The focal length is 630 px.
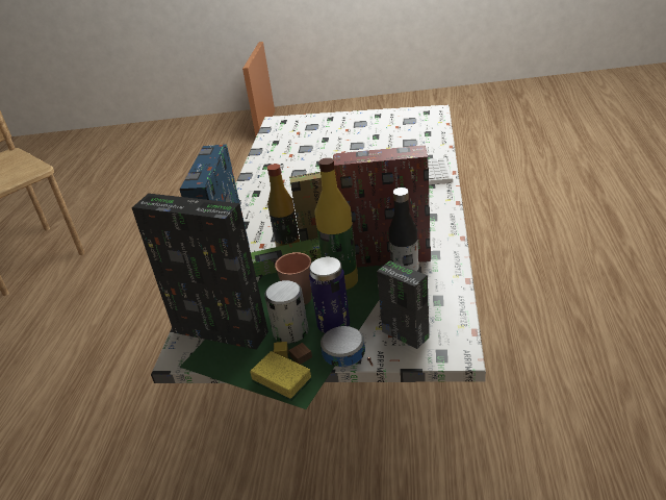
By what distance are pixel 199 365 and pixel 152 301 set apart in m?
1.520

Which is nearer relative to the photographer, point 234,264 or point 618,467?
point 234,264

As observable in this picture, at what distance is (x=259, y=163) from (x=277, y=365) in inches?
36.42

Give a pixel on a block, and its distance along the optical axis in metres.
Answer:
(300, 353), 1.235 metres

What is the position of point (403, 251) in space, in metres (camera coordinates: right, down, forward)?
(0.147, 0.003, 1.327)

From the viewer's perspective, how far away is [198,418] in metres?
2.140

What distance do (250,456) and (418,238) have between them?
0.987m

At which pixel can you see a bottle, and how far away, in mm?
[403,232], 1305 mm

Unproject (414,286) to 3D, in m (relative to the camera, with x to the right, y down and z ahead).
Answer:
(0.147, 0.067, 1.146)

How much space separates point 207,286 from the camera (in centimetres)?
122.5

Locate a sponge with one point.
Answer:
(281, 375)

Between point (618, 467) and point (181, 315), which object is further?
point (618, 467)

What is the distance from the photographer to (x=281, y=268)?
1.374 meters

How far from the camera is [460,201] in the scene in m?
1.661

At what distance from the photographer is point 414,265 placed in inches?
53.40

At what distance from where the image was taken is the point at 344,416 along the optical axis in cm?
207.8

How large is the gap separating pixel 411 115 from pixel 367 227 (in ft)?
2.830

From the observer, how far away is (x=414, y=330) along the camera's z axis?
3.970 feet

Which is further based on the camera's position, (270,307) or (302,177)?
(302,177)

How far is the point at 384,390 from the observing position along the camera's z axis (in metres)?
2.152

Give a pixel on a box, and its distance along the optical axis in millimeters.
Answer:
[203,268], 1198 millimeters
